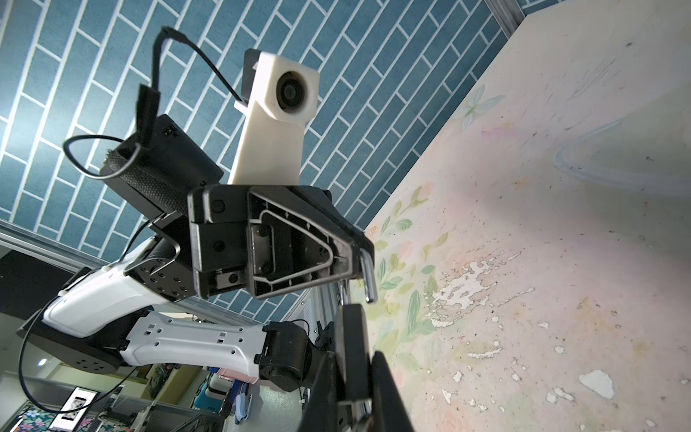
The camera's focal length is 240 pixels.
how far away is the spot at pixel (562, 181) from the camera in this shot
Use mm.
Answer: ~302 mm
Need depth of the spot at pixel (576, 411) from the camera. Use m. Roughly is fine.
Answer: ~0.20 m
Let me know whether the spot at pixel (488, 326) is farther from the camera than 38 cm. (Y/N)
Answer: N
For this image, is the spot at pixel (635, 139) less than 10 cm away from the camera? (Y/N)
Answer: N
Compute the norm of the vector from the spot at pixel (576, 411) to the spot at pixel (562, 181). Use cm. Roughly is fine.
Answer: ~23 cm
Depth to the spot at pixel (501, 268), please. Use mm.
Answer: ~311 mm
